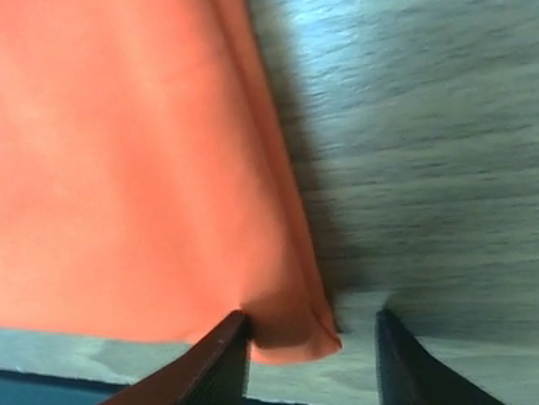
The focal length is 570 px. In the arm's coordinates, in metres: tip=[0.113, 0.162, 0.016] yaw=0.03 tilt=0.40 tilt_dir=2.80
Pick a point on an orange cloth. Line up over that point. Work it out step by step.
Orange cloth: pixel (77, 168)
Spot straight below the gripper: (309, 323)
Offset right in the image ≈ -0.063 m
Offset up in the image ≈ 0.033 m
Image right, in the arm's axes = (cos(yaw), sin(yaw)) = (cos(0.03), sin(0.03)) = (1.000, 0.030)
Image up, in the arm's axes = (-sin(yaw), cos(yaw)) = (-0.030, 1.000)
Move = offset right · image right + offset up · image up = -0.063 · (1.000, 0.030) + 0.033 · (-0.030, 1.000) = (-0.064, 0.031) m
Target = tip + move = (0.113, 0.162) + (-0.064, 0.031) = (0.049, 0.193) m
Length of the move = √((-0.064)² + 0.031²) = 0.071 m
Already lined up (within 0.02 m)? 0.071 ≥ 0.02, so no
